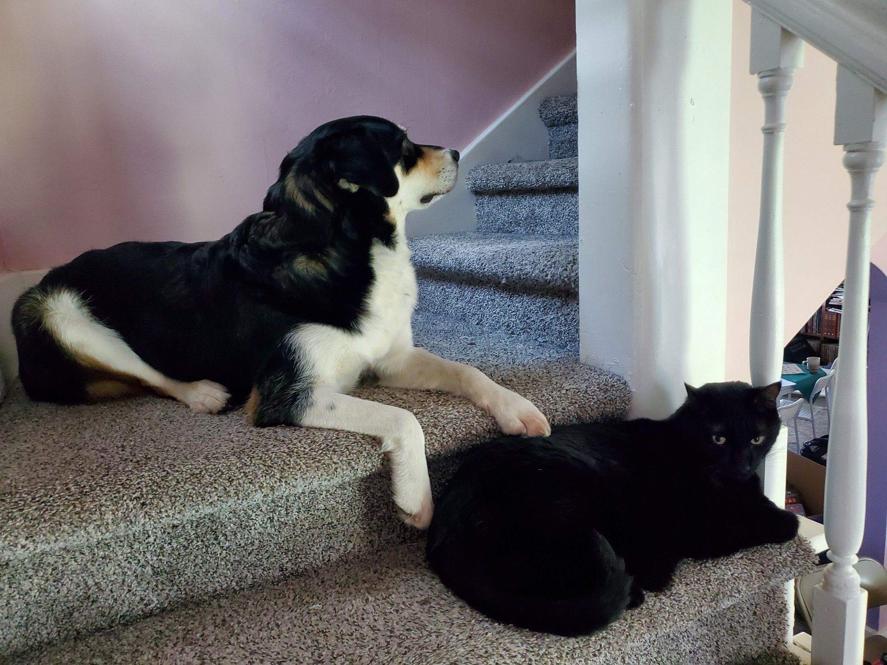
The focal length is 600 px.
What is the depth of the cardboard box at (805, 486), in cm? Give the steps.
Edges: (808, 459), (806, 515)
Real size ≈ 27.6 cm
Size in pixels = √((808 − 806)² + (515 − 459)²) = 56 px
Distance from the camera = focal length × real size / size in pixels = 600 × 27.6 / 56 = 295.7 cm
